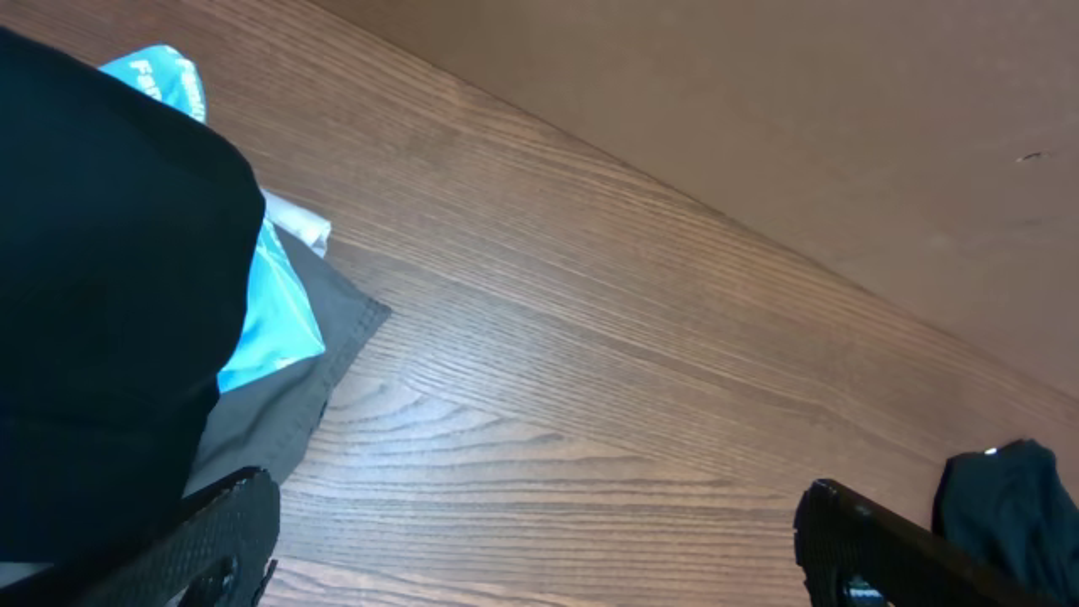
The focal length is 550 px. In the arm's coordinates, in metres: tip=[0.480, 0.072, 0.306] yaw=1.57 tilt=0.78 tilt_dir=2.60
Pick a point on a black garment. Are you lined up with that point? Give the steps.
Black garment: at (132, 199)
Going straight down, the gripper lands at: (330, 430)
Error right in the picture ≈ -0.101 m
Error up in the picture ≈ 0.100 m
Picture right, in the arm's axes = (cos(yaw), sin(yaw)) = (cos(1.57), sin(1.57)) = (0.001, 1.000)
Picture up, in the arm's axes = (-sin(yaw), cos(yaw)) = (-1.000, 0.001)
Move = error right * picture right + error up * picture up = -0.101 * (0.001, 1.000) + 0.100 * (-1.000, 0.001) = (-0.100, -0.101) m
Goal = tip + move = (0.480, 0.072) + (-0.100, -0.101) = (0.380, -0.029) m
Length of the move = sqrt((-0.100)^2 + (-0.101)^2) = 0.142 m
Lined up (within 0.02 m)? 0.142 >= 0.02, so no
